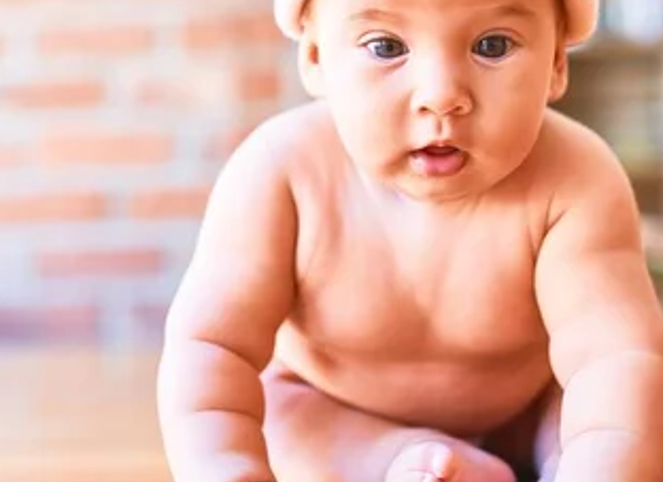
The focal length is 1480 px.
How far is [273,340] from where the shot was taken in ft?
3.12

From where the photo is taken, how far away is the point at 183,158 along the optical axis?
2.78 metres

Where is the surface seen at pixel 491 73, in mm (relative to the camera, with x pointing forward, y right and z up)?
(851, 92, 96)

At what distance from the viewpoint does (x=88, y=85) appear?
280cm

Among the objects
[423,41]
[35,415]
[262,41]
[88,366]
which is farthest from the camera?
[262,41]

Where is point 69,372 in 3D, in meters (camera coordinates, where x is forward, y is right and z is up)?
(2.09, -0.37, -0.19)

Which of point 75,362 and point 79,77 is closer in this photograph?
point 75,362

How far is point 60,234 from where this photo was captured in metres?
2.82

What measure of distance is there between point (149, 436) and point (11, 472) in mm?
234

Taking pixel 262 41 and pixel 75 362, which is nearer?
pixel 75 362

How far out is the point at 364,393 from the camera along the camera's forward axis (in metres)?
0.99

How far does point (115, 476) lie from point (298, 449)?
0.23m

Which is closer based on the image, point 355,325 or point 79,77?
point 355,325

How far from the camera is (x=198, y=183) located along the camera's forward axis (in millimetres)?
2776

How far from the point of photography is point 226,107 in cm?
275

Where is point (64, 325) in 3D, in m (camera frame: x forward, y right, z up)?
(2.83, -0.51, -0.16)

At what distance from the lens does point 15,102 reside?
281cm

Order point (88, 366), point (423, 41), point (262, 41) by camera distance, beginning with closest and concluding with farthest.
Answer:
point (423, 41) < point (88, 366) < point (262, 41)

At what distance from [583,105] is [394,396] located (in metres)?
5.26

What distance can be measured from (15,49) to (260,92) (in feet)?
1.60

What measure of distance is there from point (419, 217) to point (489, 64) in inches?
5.1

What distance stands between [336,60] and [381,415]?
0.86 feet

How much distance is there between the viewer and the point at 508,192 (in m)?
0.94
